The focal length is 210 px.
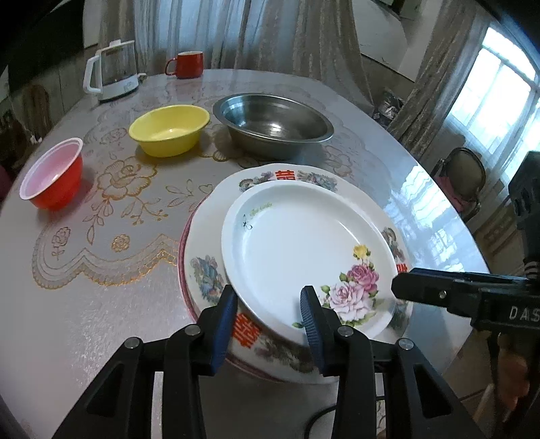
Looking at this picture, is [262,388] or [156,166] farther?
[156,166]

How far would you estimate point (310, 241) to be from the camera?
175mm

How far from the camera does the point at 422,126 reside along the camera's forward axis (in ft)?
5.155

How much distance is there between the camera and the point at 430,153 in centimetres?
163.3

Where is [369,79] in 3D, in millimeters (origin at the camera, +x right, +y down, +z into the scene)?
(1182, -1826, 1696)

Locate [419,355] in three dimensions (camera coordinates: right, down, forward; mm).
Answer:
(58, 46, 53)

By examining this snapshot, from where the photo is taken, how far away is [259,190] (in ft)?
0.563

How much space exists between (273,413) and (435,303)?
5.44 inches

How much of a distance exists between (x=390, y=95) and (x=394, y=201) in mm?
2524

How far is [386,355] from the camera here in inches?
2.49

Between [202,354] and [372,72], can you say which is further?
[372,72]

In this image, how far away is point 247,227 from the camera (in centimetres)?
16.4

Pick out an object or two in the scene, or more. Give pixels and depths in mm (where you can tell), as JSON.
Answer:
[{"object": "chair", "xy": [464, 179]}, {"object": "table", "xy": [101, 304], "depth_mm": 131}, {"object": "rose plate", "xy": [303, 250], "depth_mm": 169}, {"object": "larger red-character plate", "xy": [209, 236], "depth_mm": 145}]

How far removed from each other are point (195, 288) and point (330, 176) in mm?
177

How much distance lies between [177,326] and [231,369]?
0.054m

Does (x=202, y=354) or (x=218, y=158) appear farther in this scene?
(x=218, y=158)

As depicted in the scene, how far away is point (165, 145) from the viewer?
21.3 cm

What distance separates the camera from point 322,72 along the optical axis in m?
1.287
